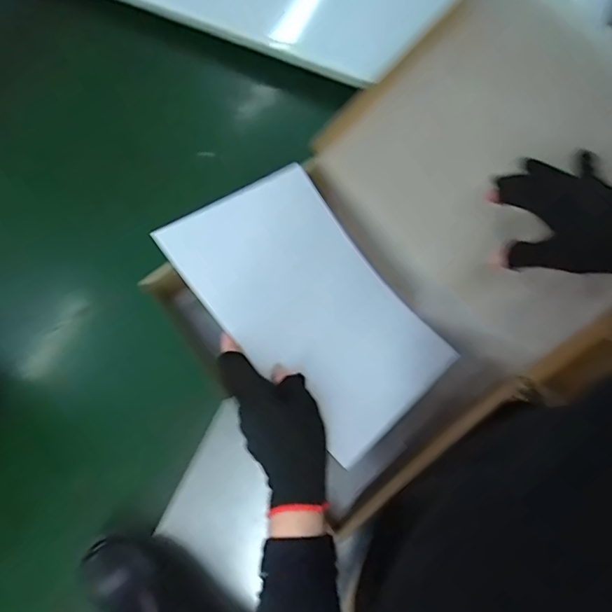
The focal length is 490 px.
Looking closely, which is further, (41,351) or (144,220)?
(144,220)

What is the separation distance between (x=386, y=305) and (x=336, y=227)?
10.9cm

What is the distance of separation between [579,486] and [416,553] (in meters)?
0.17

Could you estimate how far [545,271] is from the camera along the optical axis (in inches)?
16.58

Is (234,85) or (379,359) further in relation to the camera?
(234,85)

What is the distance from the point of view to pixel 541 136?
0.48 meters

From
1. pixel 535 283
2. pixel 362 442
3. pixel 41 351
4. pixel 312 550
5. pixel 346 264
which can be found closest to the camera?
pixel 312 550

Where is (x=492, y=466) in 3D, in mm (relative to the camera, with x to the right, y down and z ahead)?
(176, 152, 462)

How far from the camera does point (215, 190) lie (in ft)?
3.49

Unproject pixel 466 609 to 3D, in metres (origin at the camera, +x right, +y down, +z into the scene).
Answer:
(0.148, 0.279, 0.450)

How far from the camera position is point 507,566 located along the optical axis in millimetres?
449

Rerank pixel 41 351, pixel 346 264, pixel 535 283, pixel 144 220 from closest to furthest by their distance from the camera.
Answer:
pixel 535 283 → pixel 346 264 → pixel 41 351 → pixel 144 220

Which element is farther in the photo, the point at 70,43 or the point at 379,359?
the point at 70,43

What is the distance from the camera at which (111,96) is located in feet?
3.24

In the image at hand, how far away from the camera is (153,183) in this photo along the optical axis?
1045mm

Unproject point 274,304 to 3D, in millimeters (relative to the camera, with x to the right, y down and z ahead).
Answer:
(-35, -1, 535)

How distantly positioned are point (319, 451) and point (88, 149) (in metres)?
0.87

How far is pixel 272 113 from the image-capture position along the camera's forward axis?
974mm

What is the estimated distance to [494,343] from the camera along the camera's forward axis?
0.49 meters

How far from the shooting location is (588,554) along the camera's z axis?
417 millimetres

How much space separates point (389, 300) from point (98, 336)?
0.66 meters

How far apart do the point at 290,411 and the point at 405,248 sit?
0.743 feet

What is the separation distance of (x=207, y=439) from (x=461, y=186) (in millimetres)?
421
